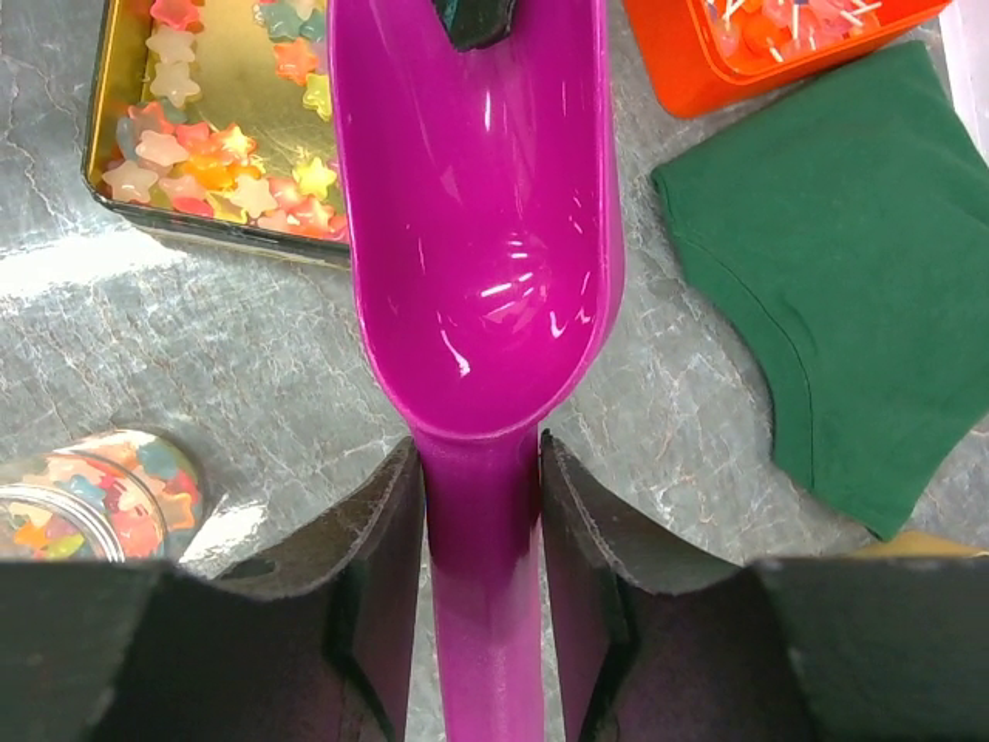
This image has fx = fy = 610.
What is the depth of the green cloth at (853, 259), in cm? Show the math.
Actual size ≈ 26.6 cm
Edges: (778, 103), (948, 453)
Apparent size = √((948 − 778)² + (453 − 103)²) = 389 px
Depth = focal length × actual size / apparent size = 610 × 26.6 / 389 = 41.7 cm
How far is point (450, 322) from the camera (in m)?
0.144
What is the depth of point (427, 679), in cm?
34.1
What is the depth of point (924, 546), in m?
0.402
